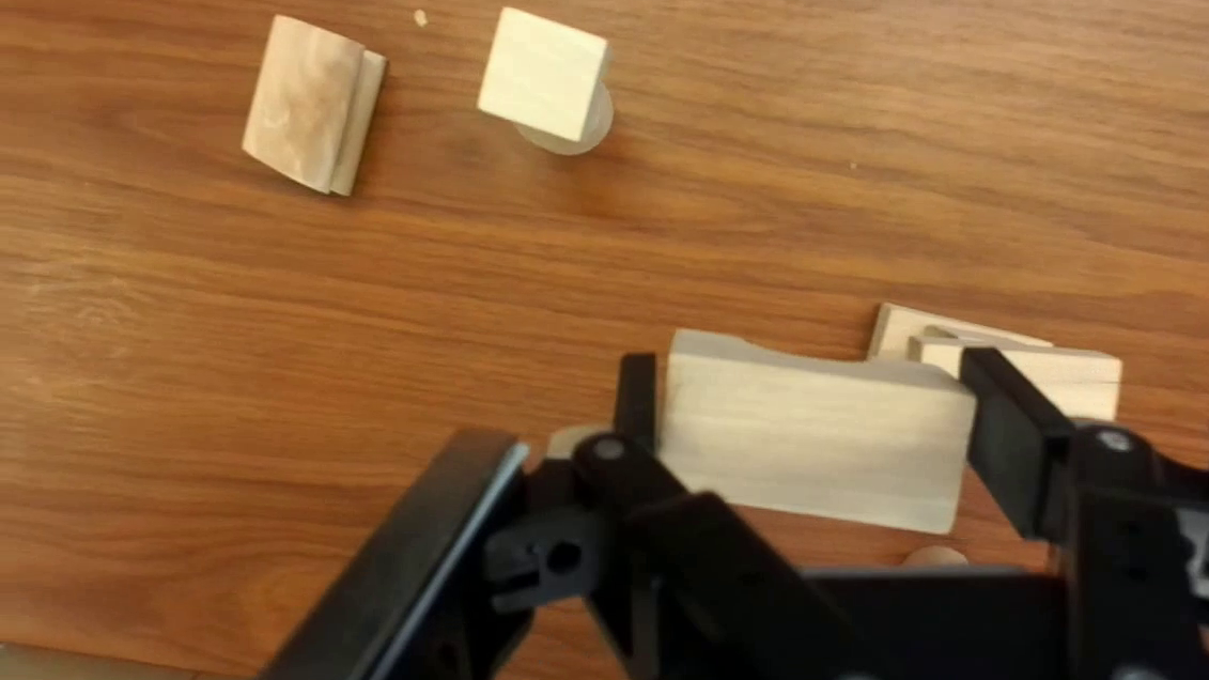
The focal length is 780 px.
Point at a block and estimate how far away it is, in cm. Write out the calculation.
Position in the image: (812, 430)
Endpoints: (800, 514), (823, 359)
Size in pixels = √((823 - 800)² + (514 - 359)²) = 157 px
True size ≈ 3.1 cm
Distance from the camera = focal length × true size / size in pixels = 780 × 3.1 / 157 = 15.4 cm
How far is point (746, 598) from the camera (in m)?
0.082
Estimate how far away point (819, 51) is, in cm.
29.4
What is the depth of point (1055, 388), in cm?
23.8
